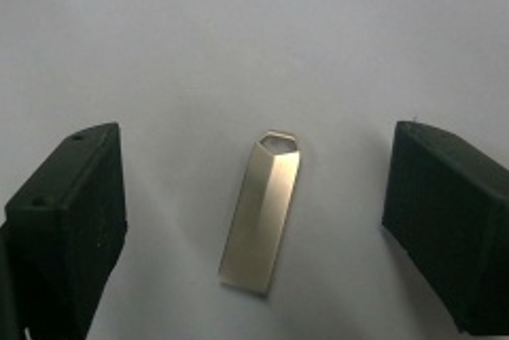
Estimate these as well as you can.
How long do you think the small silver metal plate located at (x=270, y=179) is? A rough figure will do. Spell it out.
Thirty-eight millimetres.

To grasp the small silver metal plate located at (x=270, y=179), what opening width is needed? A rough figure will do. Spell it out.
Twelve millimetres.

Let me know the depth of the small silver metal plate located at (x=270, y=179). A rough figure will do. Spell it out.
One hundred twelve millimetres.

